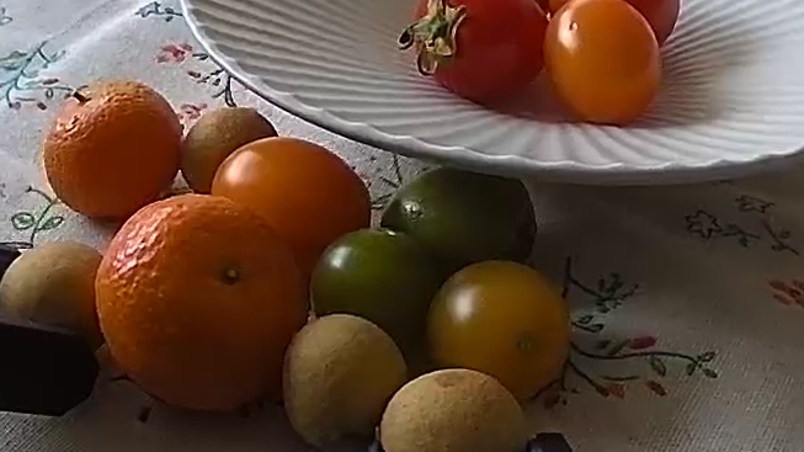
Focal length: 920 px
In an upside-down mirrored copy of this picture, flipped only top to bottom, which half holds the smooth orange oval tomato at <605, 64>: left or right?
right
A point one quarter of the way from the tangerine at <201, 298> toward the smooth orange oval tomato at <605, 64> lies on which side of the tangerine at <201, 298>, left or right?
right
